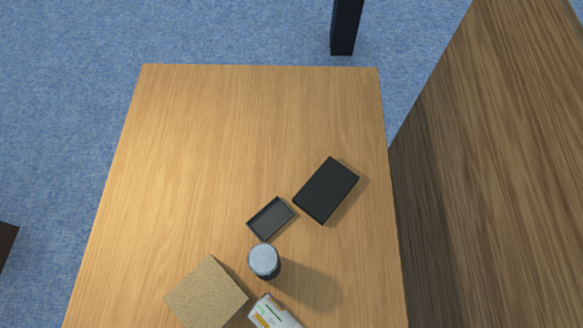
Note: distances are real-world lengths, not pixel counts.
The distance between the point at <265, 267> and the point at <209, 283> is 140mm.
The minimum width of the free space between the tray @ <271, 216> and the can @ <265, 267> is 21mm.
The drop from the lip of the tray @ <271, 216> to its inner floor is 13mm.
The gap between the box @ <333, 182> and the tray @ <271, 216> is 18mm.
